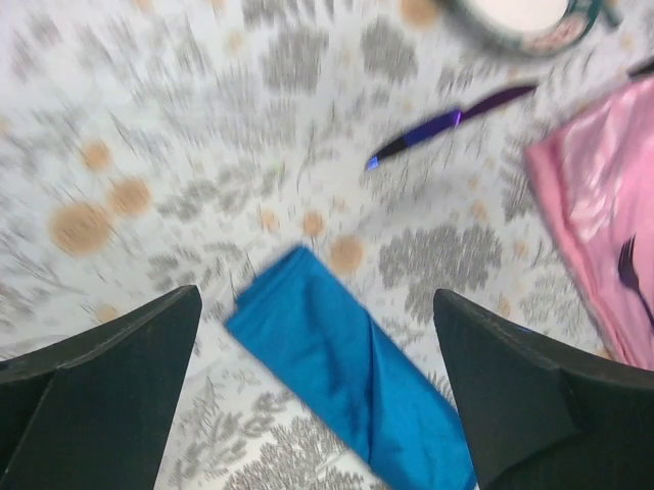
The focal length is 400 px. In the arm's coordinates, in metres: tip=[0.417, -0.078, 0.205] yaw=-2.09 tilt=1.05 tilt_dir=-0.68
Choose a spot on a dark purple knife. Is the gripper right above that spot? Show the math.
Dark purple knife: at (457, 116)
Spot straight below the gripper: (257, 303)
Gap right in the image: about 0.186 m
Gap up in the image: about 0.180 m
Image right, in the arm's axes = (cos(yaw), sin(yaw)) = (cos(-2.09), sin(-2.09)) = (-0.496, -0.868)
Image up, in the arm's axes = (-sin(yaw), cos(yaw)) = (0.868, -0.496)
Move = gap right * image right + gap up * image up = 0.186 * (-0.496, -0.868) + 0.180 * (0.868, -0.496) = (0.064, -0.251) m
Target = tip + move = (0.417, -0.078) + (0.064, -0.251) = (0.481, -0.329) m
Length of the move = sqrt(0.064^2 + (-0.251)^2) = 0.259 m
Lined up (within 0.02 m)? 0.259 >= 0.02, so no
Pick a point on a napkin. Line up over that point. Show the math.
Napkin: at (296, 319)
Spot straight below the gripper: (257, 303)
Gap right in the image: about 0.031 m
Gap up in the image: about -0.012 m
Image right, in the arm's axes = (cos(yaw), sin(yaw)) = (cos(-2.09), sin(-2.09)) = (-0.496, -0.868)
Image up, in the arm's axes = (-sin(yaw), cos(yaw)) = (0.868, -0.496)
Move = gap right * image right + gap up * image up = 0.031 * (-0.496, -0.868) + (-0.012) * (0.868, -0.496) = (-0.026, -0.021) m
Target = tip + move = (0.417, -0.078) + (-0.026, -0.021) = (0.391, -0.099) m
Length of the move = sqrt((-0.026)^2 + (-0.021)^2) = 0.033 m
Lined up to begin with (within 0.02 m)? 0.033 >= 0.02, so no
